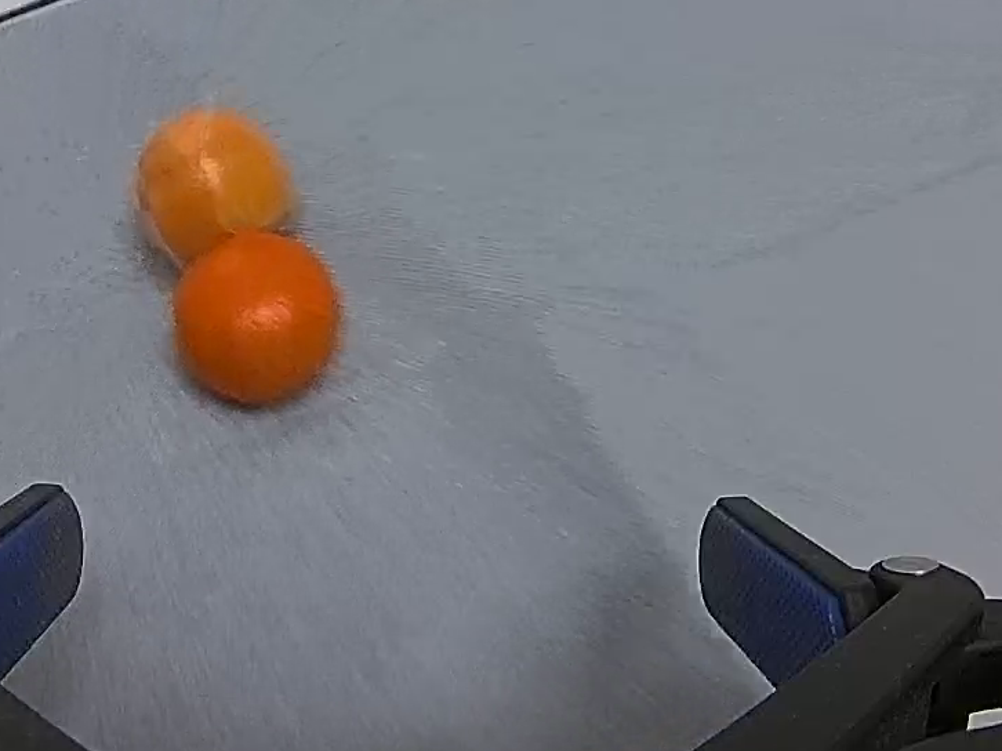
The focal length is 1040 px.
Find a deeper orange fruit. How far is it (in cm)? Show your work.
Pixel: (251, 303)
Edges: (180, 356), (331, 281)
Span in the image = sqrt((331 - 180)^2 + (356 - 281)^2) = 169 px
Actual span: about 3.6 cm
Depth = focal length * actual span / span in the image = 1040 * 3.6 / 169 = 22.2 cm
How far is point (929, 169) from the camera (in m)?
0.245
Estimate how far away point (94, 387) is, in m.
0.226
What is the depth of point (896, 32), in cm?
28.7
